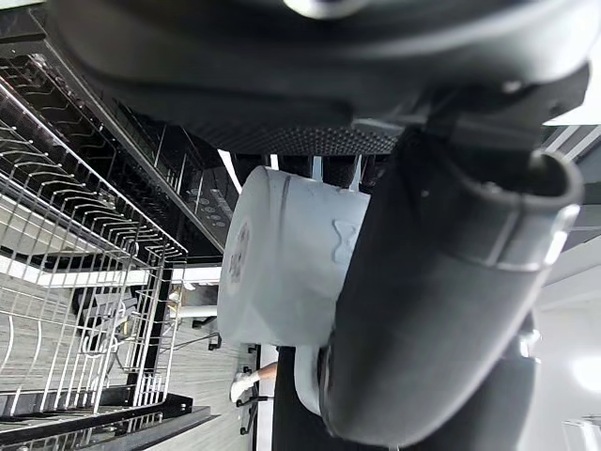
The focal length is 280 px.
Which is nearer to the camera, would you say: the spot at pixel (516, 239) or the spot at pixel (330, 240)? the spot at pixel (516, 239)
